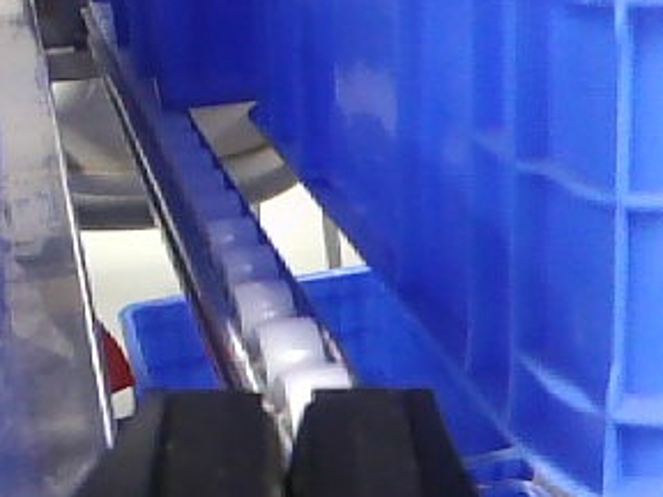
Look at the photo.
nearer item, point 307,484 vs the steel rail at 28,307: Point 307,484.
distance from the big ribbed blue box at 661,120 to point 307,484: 19.1cm.
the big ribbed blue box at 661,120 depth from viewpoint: 26.6cm.
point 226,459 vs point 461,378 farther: Point 461,378.
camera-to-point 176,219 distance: 51.5cm.
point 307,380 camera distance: 33.8cm.
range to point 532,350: 32.1cm.
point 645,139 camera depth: 26.8cm.
